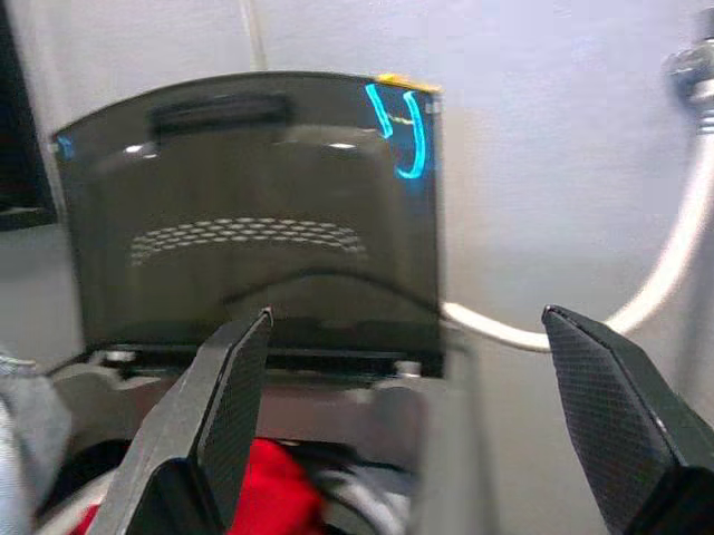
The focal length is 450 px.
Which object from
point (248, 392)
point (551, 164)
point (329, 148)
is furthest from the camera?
point (551, 164)

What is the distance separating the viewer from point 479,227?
0.553 metres

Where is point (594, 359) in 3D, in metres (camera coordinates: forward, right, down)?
(0.088, 0.046, 0.019)

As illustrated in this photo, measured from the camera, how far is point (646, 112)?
0.490 m

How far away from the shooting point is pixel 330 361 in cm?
47.8

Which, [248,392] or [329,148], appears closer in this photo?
[248,392]

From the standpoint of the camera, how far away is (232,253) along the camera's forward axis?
1.556ft

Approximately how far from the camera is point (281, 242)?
0.459 meters

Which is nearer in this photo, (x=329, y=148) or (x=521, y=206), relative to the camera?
(x=329, y=148)

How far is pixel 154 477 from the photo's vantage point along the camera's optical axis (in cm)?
6.4

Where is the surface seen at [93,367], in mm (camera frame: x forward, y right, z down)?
(501, -293, 116)

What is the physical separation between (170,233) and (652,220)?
53.6 centimetres

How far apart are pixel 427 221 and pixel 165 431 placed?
1.200 feet

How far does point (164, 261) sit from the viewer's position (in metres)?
0.492

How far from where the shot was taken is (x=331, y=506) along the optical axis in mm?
435

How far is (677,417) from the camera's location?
0.070 m

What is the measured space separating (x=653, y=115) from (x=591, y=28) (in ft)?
0.378

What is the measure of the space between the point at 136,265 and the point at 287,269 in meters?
0.175

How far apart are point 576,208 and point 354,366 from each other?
317 millimetres

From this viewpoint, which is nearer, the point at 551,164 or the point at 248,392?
the point at 248,392

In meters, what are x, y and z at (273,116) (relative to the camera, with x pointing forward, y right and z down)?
(0.423, -0.078, -0.137)

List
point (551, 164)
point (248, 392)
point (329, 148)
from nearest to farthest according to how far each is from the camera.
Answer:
point (248, 392) < point (329, 148) < point (551, 164)

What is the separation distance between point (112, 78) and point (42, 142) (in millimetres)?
155
